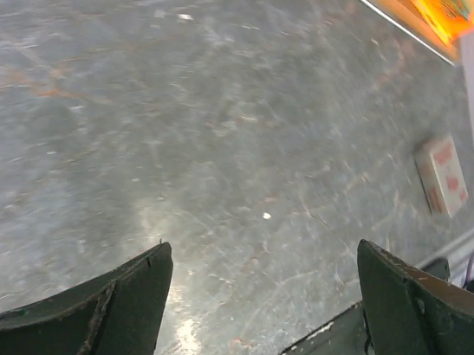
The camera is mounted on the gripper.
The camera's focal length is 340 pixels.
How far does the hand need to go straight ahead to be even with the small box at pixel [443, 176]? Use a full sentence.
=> Measured along the approach axis, the fingertips are short of the small box at pixel [443, 176] by 27.7 cm.
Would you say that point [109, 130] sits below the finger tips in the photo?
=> No.
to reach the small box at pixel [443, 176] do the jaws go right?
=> Yes
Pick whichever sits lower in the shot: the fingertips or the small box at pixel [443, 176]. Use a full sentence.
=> The fingertips are lower in the shot.
